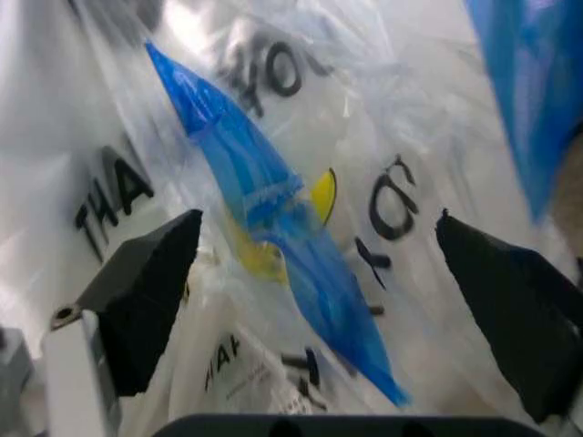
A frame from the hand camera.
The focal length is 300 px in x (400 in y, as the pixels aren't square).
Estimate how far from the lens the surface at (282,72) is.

The surface at (282,72) sits about 0.206 metres away.

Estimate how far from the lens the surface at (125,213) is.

The surface at (125,213) sits about 0.200 metres away.

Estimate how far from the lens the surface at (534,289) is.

The surface at (534,289) sits about 0.077 metres away.

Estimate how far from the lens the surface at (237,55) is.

The surface at (237,55) sits about 0.198 metres away.

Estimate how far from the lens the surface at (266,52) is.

The surface at (266,52) sits about 0.203 metres away.

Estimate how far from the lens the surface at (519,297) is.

The surface at (519,297) sits about 0.082 metres away.

